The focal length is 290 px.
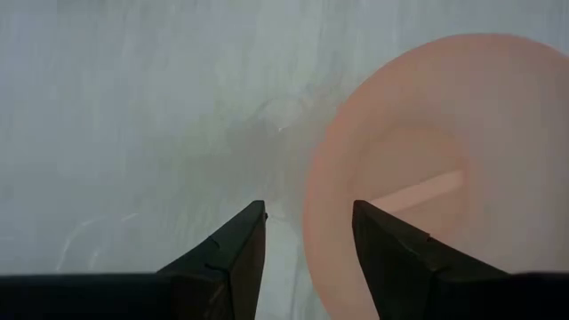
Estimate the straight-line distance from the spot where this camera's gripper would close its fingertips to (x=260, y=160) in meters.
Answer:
0.094

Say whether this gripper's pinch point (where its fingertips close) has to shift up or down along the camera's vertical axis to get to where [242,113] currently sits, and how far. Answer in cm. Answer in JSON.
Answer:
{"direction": "up", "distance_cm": 5.2}

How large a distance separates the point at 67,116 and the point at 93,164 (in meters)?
0.033

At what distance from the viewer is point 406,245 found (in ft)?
0.227

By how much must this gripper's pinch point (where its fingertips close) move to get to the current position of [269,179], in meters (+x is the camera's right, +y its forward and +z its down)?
(-0.022, 0.089, -0.008)

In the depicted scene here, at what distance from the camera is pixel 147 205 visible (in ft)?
0.621

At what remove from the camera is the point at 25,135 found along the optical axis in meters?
0.175

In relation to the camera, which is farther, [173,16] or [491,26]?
[491,26]

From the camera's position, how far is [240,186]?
196 mm

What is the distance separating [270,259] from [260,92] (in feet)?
0.382

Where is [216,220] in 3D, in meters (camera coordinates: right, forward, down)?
(-0.048, 0.197, 0.040)

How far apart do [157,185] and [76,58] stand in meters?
0.092

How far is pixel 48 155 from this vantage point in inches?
7.01

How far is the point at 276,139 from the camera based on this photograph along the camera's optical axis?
0.197 metres

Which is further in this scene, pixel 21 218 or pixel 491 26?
pixel 491 26

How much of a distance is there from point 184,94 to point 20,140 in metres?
0.102

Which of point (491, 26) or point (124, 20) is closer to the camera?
point (124, 20)

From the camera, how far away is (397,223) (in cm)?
8.4

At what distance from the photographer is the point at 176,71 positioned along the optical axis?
184 millimetres

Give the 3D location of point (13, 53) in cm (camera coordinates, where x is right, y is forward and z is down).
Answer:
(-16.3, 17.0, -6.5)

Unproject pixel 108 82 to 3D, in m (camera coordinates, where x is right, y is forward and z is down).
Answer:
(-0.112, 0.179, -0.051)

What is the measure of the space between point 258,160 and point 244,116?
0.031 metres

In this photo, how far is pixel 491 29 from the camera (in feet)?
0.694

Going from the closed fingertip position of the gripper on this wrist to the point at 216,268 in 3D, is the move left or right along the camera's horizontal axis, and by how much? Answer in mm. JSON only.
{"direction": "left", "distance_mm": 24}

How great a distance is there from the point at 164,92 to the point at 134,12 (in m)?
0.051
